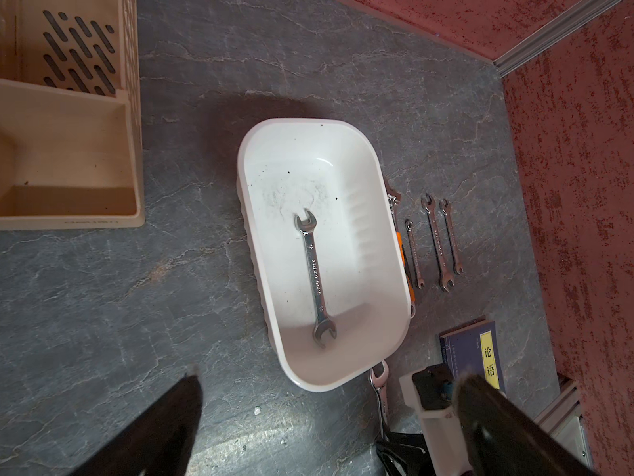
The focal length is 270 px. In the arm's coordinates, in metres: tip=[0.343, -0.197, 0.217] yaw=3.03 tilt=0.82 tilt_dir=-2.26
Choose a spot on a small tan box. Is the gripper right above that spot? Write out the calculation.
Small tan box: pixel (48, 136)
Going straight down, the gripper lands at: (227, 325)
Offset right in the image: about -0.141 m
Offset up in the image: about 0.137 m
Image right, in the arm's axes = (cos(yaw), sin(yaw)) = (cos(3.03), sin(3.03)) = (-0.994, 0.111)
Image up, in the arm's axes = (-sin(yaw), cos(yaw)) = (-0.111, -0.994)
Move = offset right * image right + offset up * image up = -0.141 * (-0.994, 0.111) + 0.137 * (-0.111, -0.994) = (0.125, -0.152) m
Target = tip + move = (0.343, -0.197) + (0.125, -0.152) = (0.468, -0.349) m
Length of the move = sqrt(0.125^2 + (-0.152)^2) = 0.197 m
Lined up (within 0.02 m)? 0.197 >= 0.02, so no
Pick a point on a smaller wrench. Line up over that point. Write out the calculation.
Smaller wrench: pixel (410, 225)
Going straight down, the gripper lands at: (227, 325)
Offset right in the image: about 0.264 m
Offset up in the image: about 0.126 m
Image right, in the arm's axes = (cos(yaw), sin(yaw)) = (cos(3.03), sin(3.03)) = (-0.994, 0.111)
Image up, in the arm's axes = (-sin(yaw), cos(yaw)) = (-0.111, -0.994)
Move = offset right * image right + offset up * image up = 0.264 * (-0.994, 0.111) + 0.126 * (-0.111, -0.994) = (-0.276, -0.096) m
Target = tip + move = (0.343, -0.197) + (-0.276, -0.096) = (0.067, -0.293) m
Length of the move = sqrt((-0.276)^2 + (-0.096)^2) = 0.292 m
Lined up to begin with (within 0.02 m)? 0.292 >= 0.02, so no
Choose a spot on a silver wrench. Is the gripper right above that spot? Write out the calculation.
Silver wrench: pixel (428, 204)
Going straight down, the gripper lands at: (227, 325)
Offset right in the image: about 0.309 m
Offset up in the image: about 0.165 m
Image right, in the arm's axes = (cos(yaw), sin(yaw)) = (cos(3.03), sin(3.03)) = (-0.994, 0.111)
Image up, in the arm's axes = (-sin(yaw), cos(yaw)) = (-0.111, -0.994)
Move = offset right * image right + offset up * image up = 0.309 * (-0.994, 0.111) + 0.165 * (-0.111, -0.994) = (-0.325, -0.130) m
Target = tip + move = (0.343, -0.197) + (-0.325, -0.130) = (0.018, -0.327) m
Length of the move = sqrt((-0.325)^2 + (-0.130)^2) = 0.350 m
Lined up (within 0.02 m)? 0.350 >= 0.02, so no
